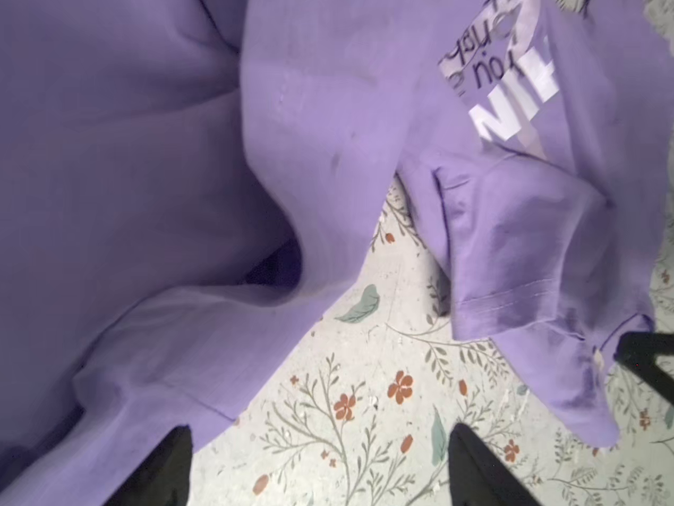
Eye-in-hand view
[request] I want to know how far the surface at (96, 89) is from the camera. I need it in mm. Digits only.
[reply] 130
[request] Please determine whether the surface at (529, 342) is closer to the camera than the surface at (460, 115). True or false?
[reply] false
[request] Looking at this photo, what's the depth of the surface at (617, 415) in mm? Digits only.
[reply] 312
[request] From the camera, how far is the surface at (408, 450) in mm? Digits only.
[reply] 203
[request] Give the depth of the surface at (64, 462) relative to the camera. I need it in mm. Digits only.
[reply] 113
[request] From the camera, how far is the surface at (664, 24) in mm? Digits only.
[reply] 375
